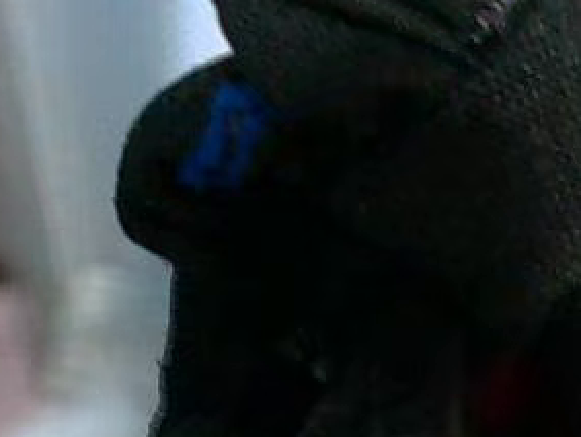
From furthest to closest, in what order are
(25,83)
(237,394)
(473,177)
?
(25,83), (237,394), (473,177)

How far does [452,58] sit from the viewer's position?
0.062 meters

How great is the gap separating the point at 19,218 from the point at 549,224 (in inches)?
13.43

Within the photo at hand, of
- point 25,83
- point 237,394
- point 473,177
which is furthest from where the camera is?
point 25,83

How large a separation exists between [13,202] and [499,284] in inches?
13.12

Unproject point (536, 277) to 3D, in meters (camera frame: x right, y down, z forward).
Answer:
(0.019, 0.005, 0.062)

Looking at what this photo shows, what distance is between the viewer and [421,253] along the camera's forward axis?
0.224ft

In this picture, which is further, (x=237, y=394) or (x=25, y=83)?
(x=25, y=83)

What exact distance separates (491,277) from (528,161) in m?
0.010

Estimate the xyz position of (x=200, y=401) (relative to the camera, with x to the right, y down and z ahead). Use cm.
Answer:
(-1.0, 2.1, 9.8)

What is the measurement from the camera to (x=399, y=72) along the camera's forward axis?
0.064 metres

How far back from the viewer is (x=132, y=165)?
9.9 cm

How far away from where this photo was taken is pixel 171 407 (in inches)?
3.86

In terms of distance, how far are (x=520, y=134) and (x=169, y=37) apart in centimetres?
18.4

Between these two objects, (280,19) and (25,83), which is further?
(25,83)

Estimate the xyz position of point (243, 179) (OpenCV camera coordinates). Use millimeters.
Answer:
(-5, -4, 88)

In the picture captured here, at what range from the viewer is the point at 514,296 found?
64mm

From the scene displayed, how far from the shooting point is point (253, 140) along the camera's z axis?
0.270ft

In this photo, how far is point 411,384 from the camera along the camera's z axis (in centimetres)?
6.5

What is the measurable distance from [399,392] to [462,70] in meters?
0.026

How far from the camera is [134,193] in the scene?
0.326ft
